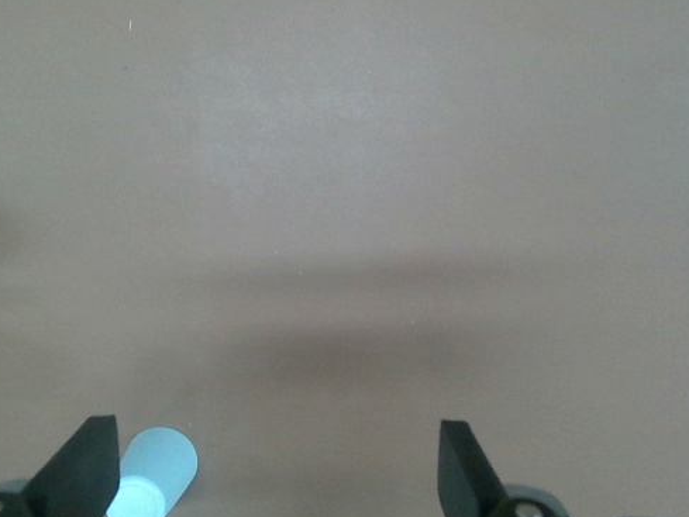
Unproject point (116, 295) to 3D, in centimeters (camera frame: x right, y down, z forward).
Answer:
(-23.4, 3.7, 54.9)

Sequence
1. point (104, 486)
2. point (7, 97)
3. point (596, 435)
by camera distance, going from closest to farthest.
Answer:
point (104, 486), point (7, 97), point (596, 435)

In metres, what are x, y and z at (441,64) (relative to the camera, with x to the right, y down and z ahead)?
(0.094, -0.189, 0.526)

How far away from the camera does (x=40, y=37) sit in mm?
507

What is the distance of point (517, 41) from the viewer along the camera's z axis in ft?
1.723

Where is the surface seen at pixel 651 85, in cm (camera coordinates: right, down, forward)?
(30.1, -17.0, 53.6)

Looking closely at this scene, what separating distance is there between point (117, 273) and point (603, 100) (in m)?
0.515

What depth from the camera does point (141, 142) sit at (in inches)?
20.71

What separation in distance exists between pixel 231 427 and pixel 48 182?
313 millimetres

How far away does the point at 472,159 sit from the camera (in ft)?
1.776

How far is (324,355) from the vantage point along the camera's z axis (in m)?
0.566

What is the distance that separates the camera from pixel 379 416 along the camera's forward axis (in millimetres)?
578

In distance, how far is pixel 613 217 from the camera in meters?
0.555

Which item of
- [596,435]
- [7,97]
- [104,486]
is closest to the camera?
[104,486]

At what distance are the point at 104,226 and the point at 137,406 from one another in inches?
7.55

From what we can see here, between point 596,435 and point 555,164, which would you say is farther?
point 596,435

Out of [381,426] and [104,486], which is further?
[381,426]

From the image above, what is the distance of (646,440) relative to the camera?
23.32 inches

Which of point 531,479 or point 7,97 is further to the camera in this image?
point 531,479

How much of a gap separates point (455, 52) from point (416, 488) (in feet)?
1.474

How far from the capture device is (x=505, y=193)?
0.548 meters

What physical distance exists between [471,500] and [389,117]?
0.453 metres

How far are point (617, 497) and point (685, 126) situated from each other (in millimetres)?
393
